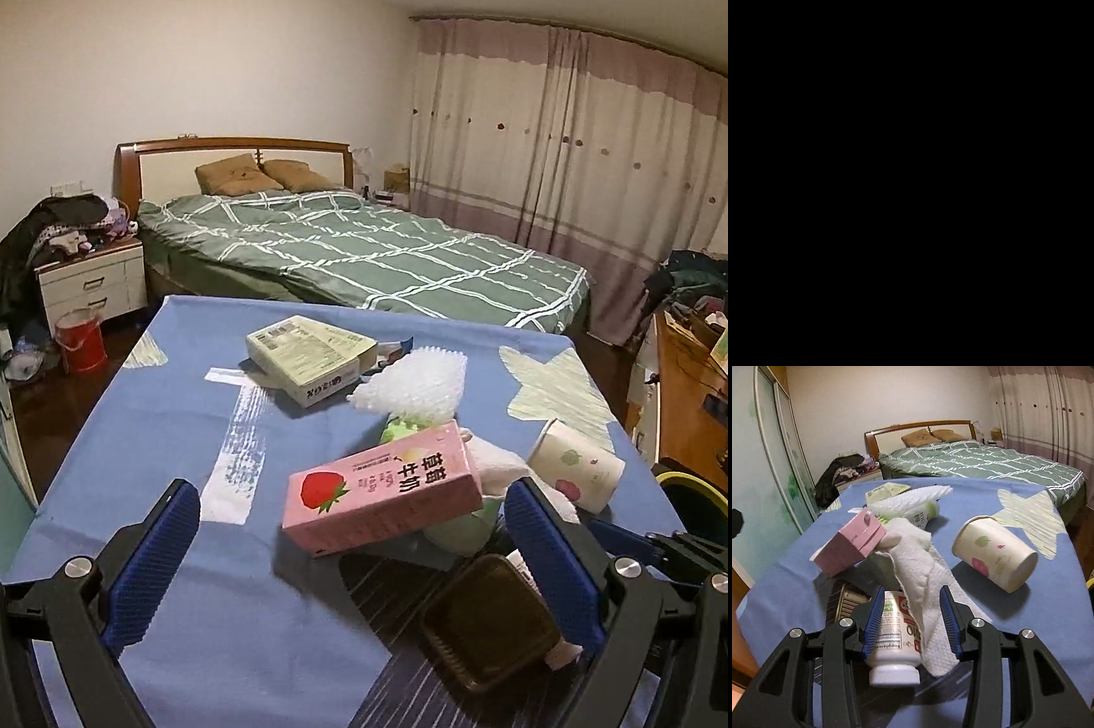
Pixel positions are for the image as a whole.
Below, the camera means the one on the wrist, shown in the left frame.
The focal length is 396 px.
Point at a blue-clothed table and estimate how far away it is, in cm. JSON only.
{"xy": [172, 468], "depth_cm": 30.3}
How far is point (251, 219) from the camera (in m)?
1.889
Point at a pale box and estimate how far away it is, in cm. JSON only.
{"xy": [310, 355], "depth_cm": 41.1}
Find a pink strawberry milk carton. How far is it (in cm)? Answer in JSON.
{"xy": [383, 492], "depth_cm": 22.5}
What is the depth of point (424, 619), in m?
0.203
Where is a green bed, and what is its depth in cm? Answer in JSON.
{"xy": [370, 251], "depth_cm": 158.3}
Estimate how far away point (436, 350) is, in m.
0.404
